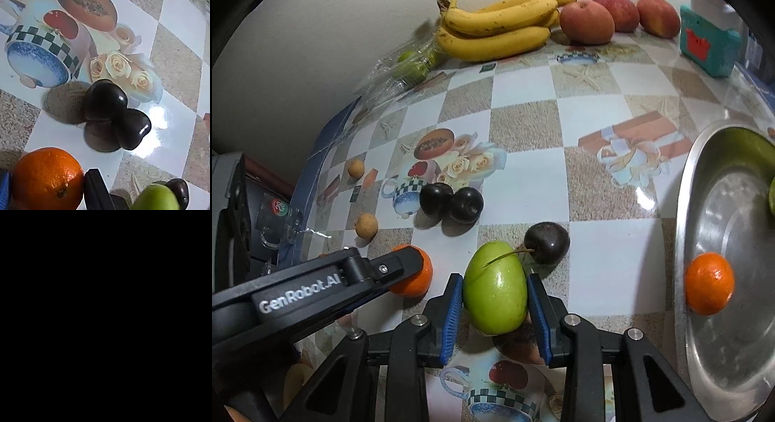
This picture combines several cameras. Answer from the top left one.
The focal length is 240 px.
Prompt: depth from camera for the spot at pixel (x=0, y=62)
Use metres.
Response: 0.139m.

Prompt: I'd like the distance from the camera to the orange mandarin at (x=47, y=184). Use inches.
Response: 4.2in.

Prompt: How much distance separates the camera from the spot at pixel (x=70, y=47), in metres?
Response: 0.165m.

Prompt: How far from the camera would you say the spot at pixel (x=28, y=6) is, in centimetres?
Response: 15.5cm.

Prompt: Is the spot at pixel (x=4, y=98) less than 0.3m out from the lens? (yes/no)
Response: Yes.

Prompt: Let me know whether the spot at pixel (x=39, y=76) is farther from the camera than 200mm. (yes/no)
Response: No.

